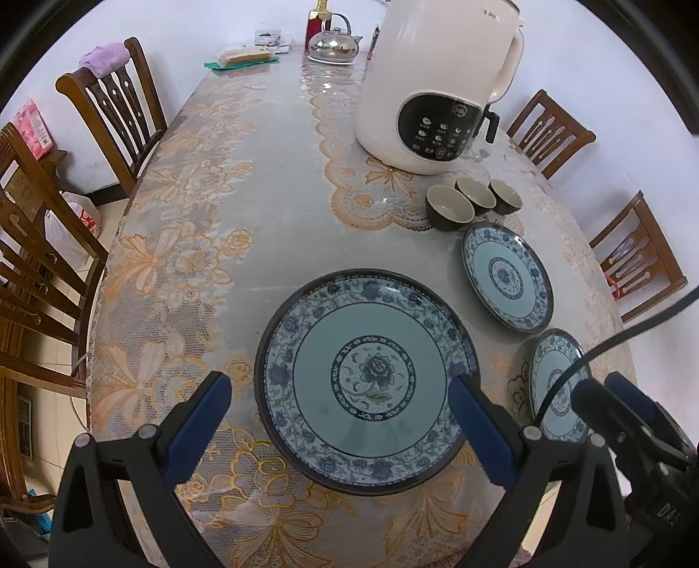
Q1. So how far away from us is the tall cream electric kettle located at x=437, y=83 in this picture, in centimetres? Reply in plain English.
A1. Measured from the camera, the tall cream electric kettle located at x=437, y=83 is 20.1 centimetres away.

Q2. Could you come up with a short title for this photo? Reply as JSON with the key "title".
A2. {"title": "A Robot Gripper Above the Dining Table"}

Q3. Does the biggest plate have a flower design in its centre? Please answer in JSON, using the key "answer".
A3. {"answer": "yes"}

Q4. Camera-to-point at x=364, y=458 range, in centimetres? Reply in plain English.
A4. In camera coordinates, the point at x=364, y=458 has a depth of 16.7 centimetres.

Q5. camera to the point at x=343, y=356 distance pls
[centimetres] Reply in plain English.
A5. The camera is separated from the point at x=343, y=356 by 20.3 centimetres.

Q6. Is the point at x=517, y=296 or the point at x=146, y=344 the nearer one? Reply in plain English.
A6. In the depth comparison of the point at x=517, y=296 and the point at x=146, y=344, the closer one is the point at x=146, y=344.

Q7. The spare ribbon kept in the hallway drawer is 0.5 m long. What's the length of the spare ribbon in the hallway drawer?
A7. It's 0.5 m long.

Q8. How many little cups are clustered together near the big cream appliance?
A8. There are three little cups clustered together.

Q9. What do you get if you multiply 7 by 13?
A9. Multiplying 7 by 13 gives 91.

